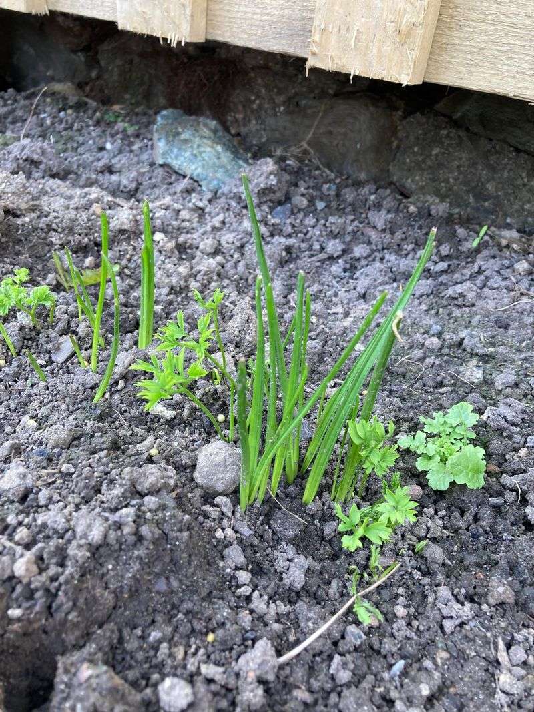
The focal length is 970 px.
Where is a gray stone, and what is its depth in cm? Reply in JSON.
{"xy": [196, 148], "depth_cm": 94.5}
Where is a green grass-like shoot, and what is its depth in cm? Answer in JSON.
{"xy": [101, 291], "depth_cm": 61.7}
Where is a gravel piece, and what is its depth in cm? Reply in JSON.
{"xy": [217, 468], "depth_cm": 60.5}
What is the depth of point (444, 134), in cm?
88.7
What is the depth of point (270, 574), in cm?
57.9
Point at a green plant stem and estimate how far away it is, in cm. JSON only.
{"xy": [352, 386], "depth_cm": 56.6}
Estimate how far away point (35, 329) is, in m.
0.71
